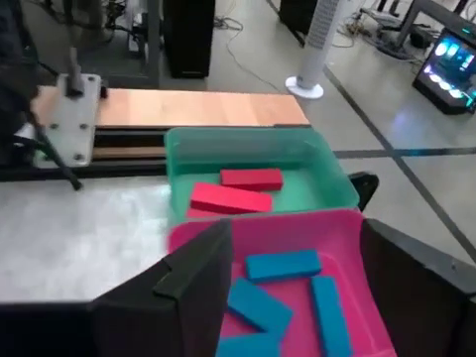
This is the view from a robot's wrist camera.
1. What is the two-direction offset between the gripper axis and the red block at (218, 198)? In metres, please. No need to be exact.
It's 0.06 m left and 0.09 m down.
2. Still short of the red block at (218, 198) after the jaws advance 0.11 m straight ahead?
yes
